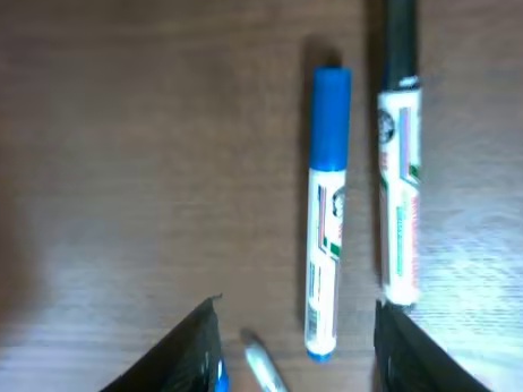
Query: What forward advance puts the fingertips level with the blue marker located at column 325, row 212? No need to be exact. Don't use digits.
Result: six centimetres
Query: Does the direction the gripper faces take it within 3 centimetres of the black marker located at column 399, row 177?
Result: no
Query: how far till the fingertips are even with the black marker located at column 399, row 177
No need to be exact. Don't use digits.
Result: six centimetres
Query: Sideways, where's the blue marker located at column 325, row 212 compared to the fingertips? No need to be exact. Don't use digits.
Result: right one centimetre
